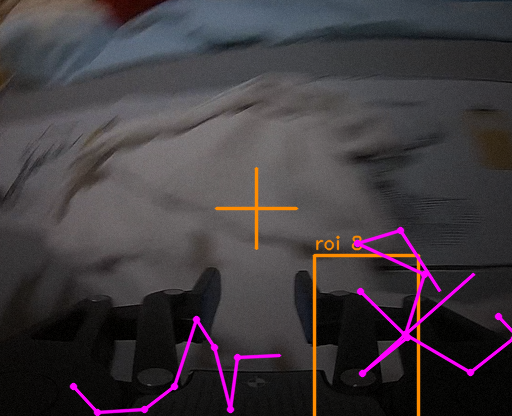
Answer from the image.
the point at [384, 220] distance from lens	31.3 centimetres.
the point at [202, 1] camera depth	65.2 centimetres.
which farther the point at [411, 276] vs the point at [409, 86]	The point at [409, 86].
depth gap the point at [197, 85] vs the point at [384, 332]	49.6 centimetres.
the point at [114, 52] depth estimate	76.9 centimetres.
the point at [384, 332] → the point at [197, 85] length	57.2 centimetres.
